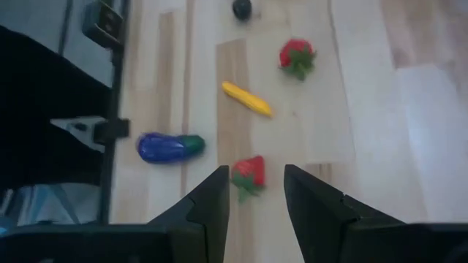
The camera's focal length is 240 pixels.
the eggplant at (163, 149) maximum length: 7 cm
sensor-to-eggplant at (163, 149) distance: 25 cm
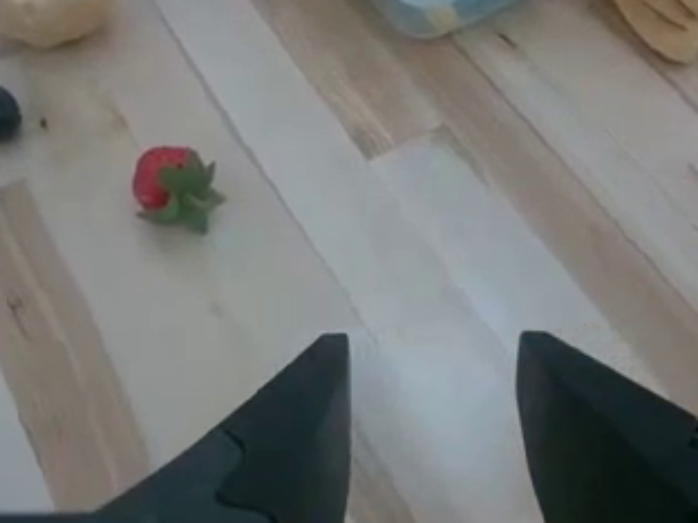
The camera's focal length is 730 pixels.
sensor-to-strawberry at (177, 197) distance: 30 cm
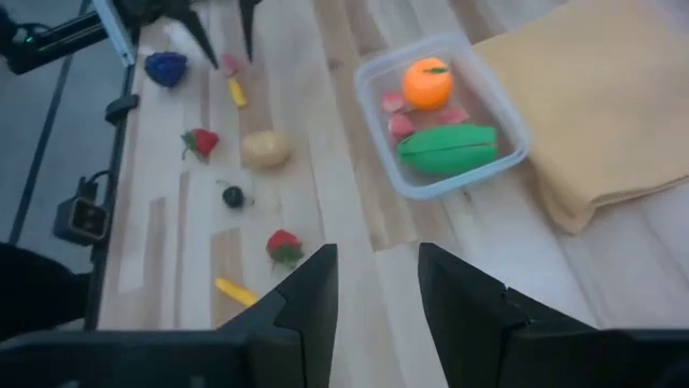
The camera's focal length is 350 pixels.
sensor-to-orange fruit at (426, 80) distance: 35 cm
